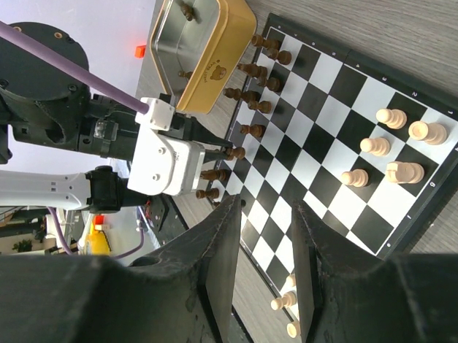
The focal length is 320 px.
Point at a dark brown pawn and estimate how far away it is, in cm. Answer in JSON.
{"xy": [283, 56], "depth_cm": 35.4}
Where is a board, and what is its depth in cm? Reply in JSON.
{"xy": [340, 85], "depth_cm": 30.6}
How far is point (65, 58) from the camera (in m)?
0.209
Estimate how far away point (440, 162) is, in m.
0.237
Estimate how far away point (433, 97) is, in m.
0.241
